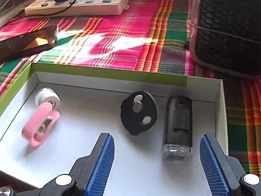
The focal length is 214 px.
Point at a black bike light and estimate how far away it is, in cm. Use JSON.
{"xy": [178, 127], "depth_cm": 18.9}
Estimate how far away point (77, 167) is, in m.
0.086
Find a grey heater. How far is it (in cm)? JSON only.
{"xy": [238, 22], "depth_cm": 21.9}
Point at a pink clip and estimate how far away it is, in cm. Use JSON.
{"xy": [41, 126], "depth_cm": 19.9}
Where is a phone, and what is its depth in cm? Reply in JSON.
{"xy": [21, 44], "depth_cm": 33.2}
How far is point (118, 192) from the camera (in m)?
0.166
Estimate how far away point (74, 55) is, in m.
0.312
